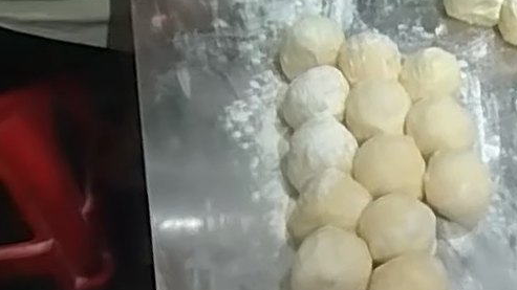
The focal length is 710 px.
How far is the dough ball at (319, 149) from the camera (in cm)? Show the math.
Edges: (281, 167), (354, 137)
Real span ≈ 6.1 cm
Span in pixels = √((354 - 281)² + (167 - 137)²) = 79 px
Distance = focal length · real span / span in pixels = 710 · 6.1 / 79 = 54.8 cm
